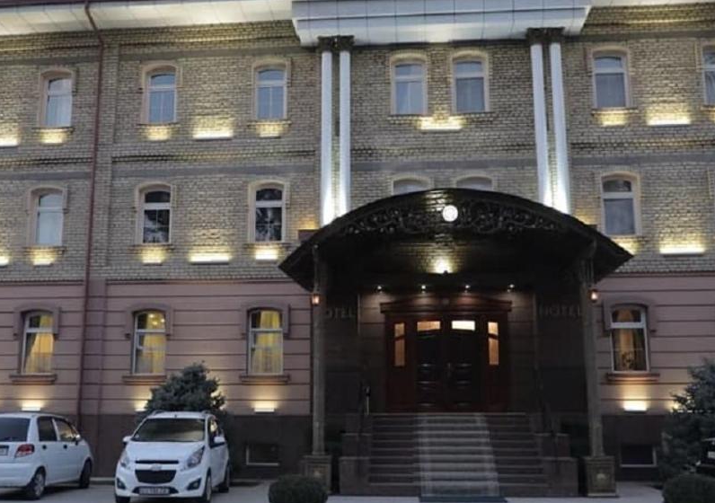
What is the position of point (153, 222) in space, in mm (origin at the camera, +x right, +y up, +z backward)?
(-5171, 739, -21965)

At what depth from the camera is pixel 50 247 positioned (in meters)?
21.9

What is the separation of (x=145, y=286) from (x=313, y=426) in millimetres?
6158

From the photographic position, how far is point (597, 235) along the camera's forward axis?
16.6m

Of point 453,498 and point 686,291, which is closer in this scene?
point 453,498

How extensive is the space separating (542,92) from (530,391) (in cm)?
703

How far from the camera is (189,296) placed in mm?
21343

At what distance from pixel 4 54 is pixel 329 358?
11.9 metres

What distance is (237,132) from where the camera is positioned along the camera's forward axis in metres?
21.9

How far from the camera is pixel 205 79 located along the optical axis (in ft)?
73.0

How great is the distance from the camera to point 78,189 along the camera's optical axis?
22.1 m

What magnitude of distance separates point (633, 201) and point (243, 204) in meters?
9.38

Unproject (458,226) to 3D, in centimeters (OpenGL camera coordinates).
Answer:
(193, 48, -1684)

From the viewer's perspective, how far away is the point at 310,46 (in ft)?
72.1

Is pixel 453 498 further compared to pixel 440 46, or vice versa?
pixel 440 46

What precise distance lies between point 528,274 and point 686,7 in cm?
769

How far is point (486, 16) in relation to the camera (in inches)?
817

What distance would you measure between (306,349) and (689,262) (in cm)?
912

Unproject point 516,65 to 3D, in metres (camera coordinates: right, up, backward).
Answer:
(3.89, 4.58, -21.49)

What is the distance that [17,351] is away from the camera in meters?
21.6
